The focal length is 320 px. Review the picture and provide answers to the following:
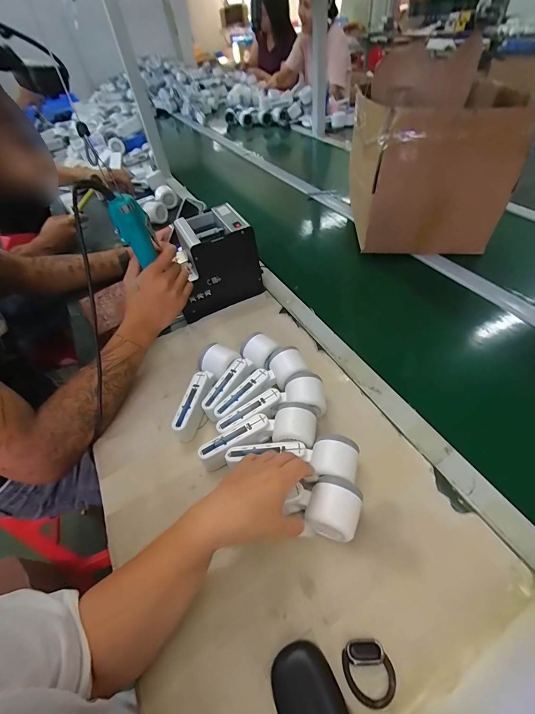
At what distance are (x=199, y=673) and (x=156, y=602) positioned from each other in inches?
3.53

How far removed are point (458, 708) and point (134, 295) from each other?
62.6 centimetres

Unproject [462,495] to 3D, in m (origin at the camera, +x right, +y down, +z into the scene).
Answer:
(0.240, 0.171, 0.378)

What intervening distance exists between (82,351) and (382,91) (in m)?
0.85

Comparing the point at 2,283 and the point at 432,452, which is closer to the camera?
the point at 432,452

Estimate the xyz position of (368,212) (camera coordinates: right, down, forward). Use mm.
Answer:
(218, -311, 699)

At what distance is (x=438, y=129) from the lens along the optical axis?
1.835 feet

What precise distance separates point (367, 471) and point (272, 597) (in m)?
0.18

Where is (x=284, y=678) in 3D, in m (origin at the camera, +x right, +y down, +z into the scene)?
(0.015, 0.291, 0.277)

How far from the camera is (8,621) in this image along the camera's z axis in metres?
0.25

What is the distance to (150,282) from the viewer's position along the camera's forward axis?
1.776ft

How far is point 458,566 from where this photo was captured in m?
0.33

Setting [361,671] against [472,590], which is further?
[472,590]

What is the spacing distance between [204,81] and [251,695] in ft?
8.33

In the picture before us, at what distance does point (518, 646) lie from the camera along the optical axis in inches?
10.98

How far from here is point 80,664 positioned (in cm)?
26.5

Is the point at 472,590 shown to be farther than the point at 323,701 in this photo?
Yes

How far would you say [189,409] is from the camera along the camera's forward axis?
47.3 centimetres

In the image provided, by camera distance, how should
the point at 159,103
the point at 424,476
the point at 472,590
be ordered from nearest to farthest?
1. the point at 472,590
2. the point at 424,476
3. the point at 159,103

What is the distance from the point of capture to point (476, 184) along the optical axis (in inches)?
24.26

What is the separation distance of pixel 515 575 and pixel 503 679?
92 mm

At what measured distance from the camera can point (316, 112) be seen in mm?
1299

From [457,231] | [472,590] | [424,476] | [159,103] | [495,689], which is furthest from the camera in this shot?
[159,103]
